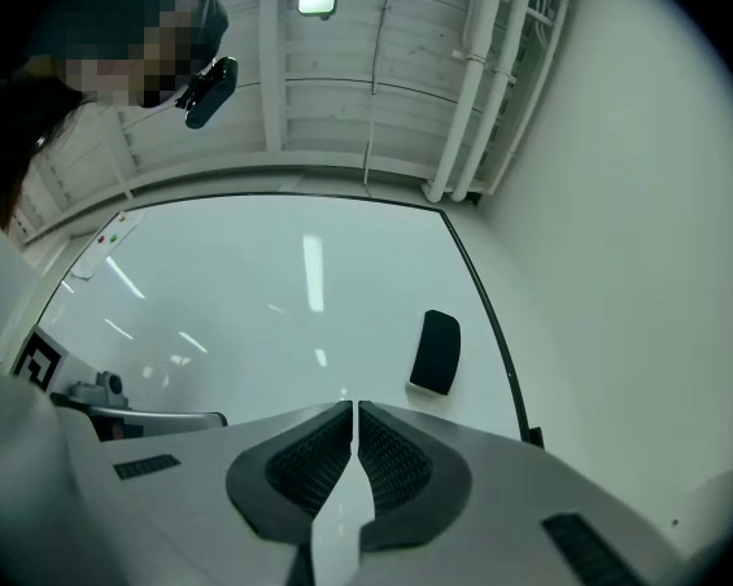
the spot at pixel <245, 405> depth value ... 18.7 cm
the spot at pixel <348, 224> distance to camera ... 43.0 cm
estimated depth of the spot at pixel <362, 353> ... 25.3 cm
the spot at pixel <238, 215> distance to camera ... 40.6 cm
dist the spot at pixel <384, 223> to the spot at pixel <348, 224> ... 8.9 cm
the spot at pixel <427, 231> depth (from camera) ... 46.7 cm
